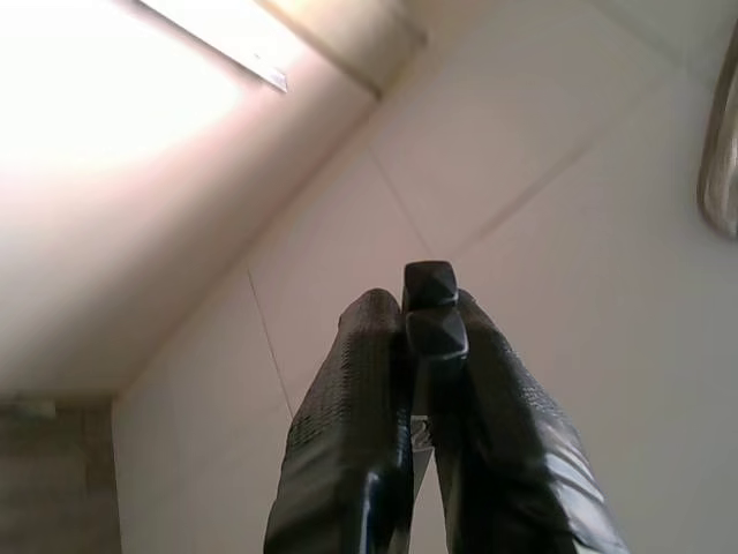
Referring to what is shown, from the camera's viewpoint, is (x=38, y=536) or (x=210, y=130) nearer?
(x=210, y=130)

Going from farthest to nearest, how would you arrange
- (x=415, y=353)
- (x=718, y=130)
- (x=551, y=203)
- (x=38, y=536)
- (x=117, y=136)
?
(x=38, y=536) → (x=117, y=136) → (x=551, y=203) → (x=718, y=130) → (x=415, y=353)

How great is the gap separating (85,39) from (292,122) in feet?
0.78

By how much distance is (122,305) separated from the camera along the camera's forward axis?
0.75m

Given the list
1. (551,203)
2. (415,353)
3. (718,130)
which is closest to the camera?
(415,353)

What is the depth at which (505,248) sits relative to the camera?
0.42 meters

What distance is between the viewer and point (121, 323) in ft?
2.52

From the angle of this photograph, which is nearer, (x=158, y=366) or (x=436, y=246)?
(x=436, y=246)

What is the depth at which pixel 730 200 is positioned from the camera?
30.9 centimetres

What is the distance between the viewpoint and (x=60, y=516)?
72.8 centimetres

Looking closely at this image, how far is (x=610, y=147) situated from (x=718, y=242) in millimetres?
110

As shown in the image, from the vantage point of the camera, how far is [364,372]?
0.07m

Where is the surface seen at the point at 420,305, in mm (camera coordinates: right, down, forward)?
(9, 6, 77)

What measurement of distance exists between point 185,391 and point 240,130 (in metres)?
0.43

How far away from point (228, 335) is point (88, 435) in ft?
1.11

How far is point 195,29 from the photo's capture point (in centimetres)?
45.2

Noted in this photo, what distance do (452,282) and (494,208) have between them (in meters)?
0.38

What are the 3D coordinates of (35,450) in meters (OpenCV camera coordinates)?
(-0.541, 0.292, 0.748)

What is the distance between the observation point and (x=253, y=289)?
0.70 metres

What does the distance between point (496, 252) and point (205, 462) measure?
1.764 ft

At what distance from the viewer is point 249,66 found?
504mm

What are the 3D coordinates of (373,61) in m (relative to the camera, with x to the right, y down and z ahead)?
(0.006, -0.249, 0.550)

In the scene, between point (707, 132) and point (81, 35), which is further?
point (81, 35)
